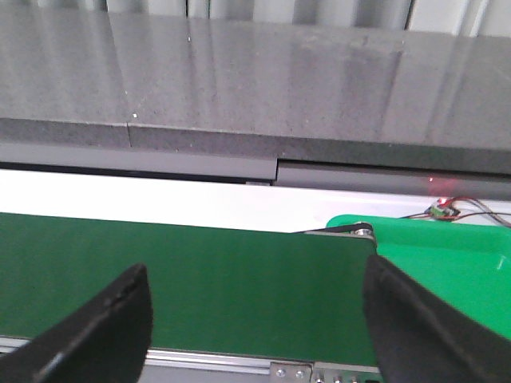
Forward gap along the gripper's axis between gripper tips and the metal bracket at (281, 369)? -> 15 cm
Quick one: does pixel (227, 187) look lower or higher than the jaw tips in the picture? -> higher
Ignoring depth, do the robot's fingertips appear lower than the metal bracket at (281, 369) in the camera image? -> no
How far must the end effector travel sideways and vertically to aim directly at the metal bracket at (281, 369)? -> right 2 cm, then down 18 cm
